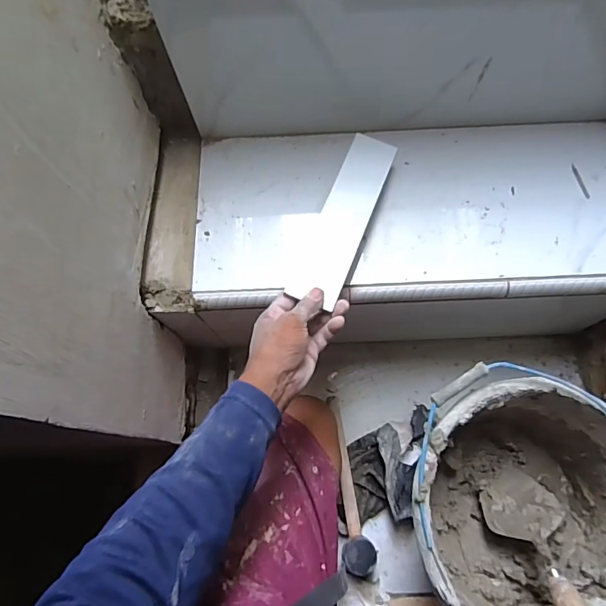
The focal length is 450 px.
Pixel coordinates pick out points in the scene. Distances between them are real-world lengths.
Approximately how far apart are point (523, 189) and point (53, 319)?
57.8 centimetres

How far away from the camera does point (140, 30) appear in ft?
1.673

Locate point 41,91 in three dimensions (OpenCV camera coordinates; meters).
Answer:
(-0.218, -0.178, 0.377)

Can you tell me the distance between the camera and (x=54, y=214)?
15.49 inches

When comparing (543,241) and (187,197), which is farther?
(187,197)

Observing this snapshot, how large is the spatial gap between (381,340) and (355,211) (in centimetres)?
29.4

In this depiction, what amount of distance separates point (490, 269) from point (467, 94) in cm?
23.3

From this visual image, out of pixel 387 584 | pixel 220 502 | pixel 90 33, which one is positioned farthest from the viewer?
pixel 387 584

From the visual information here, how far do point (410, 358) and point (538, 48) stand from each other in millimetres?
516

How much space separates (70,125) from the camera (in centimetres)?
41.7

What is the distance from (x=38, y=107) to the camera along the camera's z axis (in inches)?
14.72

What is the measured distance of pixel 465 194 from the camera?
0.595m

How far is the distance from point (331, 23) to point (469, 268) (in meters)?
0.410

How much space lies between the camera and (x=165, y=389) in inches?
25.04

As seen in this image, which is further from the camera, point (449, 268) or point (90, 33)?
point (449, 268)

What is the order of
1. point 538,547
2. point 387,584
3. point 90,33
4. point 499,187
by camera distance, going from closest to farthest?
1. point 90,33
2. point 538,547
3. point 499,187
4. point 387,584

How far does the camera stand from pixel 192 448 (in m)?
0.396

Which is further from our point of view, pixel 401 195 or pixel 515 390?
pixel 401 195

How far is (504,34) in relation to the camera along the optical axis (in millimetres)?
648

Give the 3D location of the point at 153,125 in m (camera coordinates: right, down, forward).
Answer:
(-0.202, -0.242, 0.607)

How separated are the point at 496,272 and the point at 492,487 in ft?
0.999

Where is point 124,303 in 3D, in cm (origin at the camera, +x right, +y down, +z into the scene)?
(-20.5, 0.0, 52.1)

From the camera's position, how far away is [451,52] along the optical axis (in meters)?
0.661
